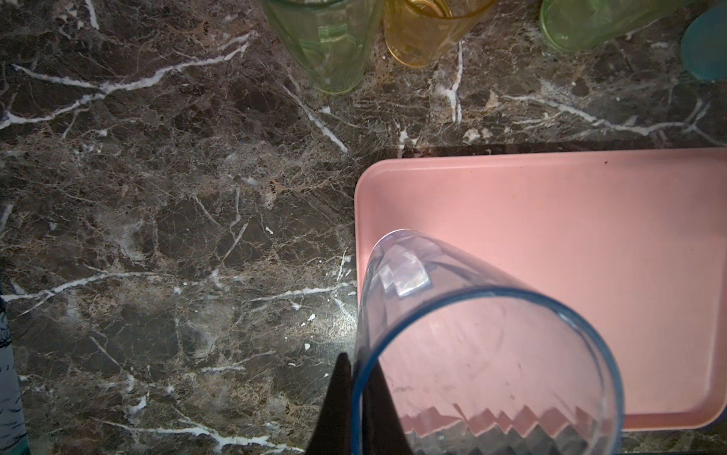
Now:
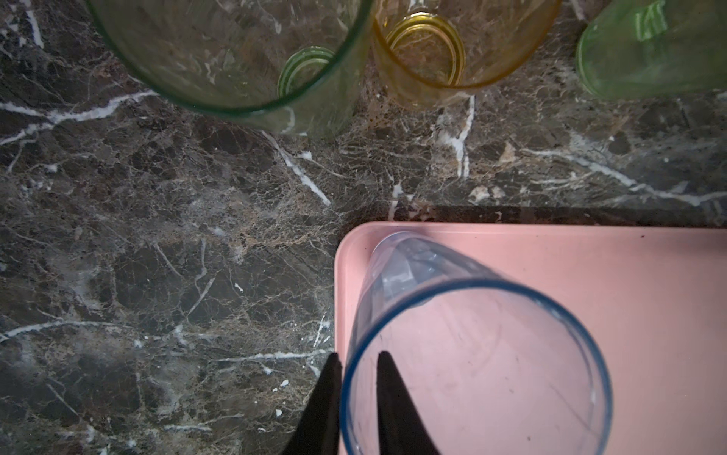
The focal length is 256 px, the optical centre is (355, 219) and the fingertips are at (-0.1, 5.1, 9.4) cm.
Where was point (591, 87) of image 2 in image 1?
[553, 42]
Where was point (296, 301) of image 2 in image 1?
[320, 239]
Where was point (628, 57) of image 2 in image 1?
[576, 11]
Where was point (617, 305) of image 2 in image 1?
[591, 223]
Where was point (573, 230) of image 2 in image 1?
[549, 158]
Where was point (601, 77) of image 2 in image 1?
[559, 31]
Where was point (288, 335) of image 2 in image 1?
[314, 271]
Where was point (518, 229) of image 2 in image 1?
[504, 160]
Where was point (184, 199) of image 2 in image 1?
[220, 153]
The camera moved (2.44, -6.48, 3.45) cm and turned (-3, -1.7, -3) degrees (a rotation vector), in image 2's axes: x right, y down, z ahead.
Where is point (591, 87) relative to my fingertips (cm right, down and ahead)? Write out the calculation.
Match in image 1: (553, 42)
Lens distortion: small, but non-square pixels can throw off triangulation
Estimated depth ≈ 18.6 cm
Right of the camera ≈ 17.2 cm
Down from the camera ≈ -9.0 cm
From the fingertips = (right, down, depth) − fingertips = (17.2, -9.0, 18.6) − (-0.1, 5.1, 9.4) = (17.3, -14.1, 9.2) cm
Between the fingers? no
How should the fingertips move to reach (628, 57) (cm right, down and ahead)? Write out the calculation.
Match in image 1: (576, 11)
Lens distortion: small, but non-square pixels can throw off triangulation
Estimated depth ≈ 15.1 cm
Right of the camera ≈ 16.2 cm
Down from the camera ≈ -9.0 cm
From the fingertips = (right, down, depth) − fingertips = (16.2, -9.0, 15.1) − (-0.1, 5.1, 9.4) = (16.3, -14.1, 5.7) cm
Between the fingers? no
